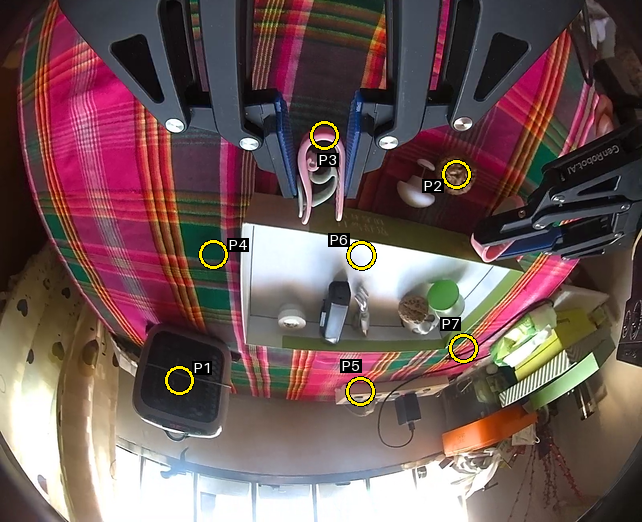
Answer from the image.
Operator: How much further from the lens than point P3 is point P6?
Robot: 4.0 in.
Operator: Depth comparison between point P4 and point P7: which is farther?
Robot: Point P7.
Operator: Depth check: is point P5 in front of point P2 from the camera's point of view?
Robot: No.
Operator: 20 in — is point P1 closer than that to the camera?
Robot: Yes.
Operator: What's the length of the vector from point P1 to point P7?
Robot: 17.2 in.
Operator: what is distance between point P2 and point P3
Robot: 3.5 in.
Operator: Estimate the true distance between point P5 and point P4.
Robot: 14.9 in.
